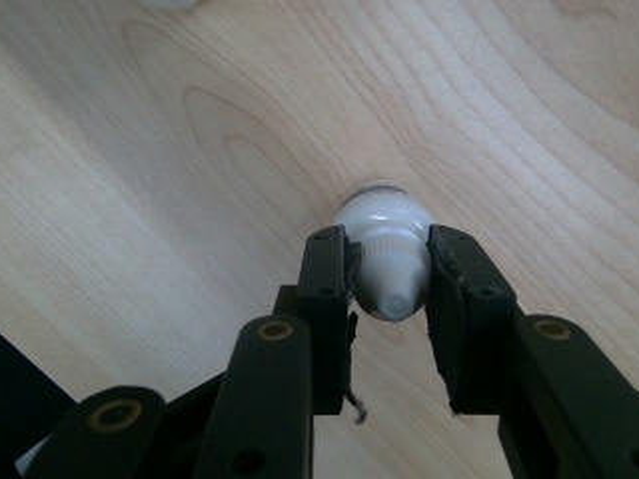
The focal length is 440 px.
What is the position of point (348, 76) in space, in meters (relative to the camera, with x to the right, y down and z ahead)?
(0.010, -0.057, 0.151)

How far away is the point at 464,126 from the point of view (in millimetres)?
152

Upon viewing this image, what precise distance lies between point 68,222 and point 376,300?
5.32 inches

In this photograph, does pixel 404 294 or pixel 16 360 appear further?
pixel 16 360

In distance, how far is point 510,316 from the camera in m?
0.074

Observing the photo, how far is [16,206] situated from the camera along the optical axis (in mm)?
173

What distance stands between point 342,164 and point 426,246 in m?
0.059

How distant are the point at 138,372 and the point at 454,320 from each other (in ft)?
0.492

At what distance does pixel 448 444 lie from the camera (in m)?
0.181

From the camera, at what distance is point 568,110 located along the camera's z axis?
0.147 m

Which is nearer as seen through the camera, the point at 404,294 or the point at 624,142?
the point at 404,294

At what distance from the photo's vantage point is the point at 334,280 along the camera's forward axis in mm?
82

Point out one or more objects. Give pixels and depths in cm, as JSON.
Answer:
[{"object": "small white bottle", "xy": [386, 258], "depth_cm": 9.7}]

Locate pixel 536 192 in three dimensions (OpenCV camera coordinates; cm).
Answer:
(8.0, -1.7, 15.5)

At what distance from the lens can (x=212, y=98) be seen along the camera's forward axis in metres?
0.157

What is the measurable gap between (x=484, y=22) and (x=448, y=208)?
65 millimetres

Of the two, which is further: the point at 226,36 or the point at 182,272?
the point at 182,272

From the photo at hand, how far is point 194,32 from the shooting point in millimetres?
153
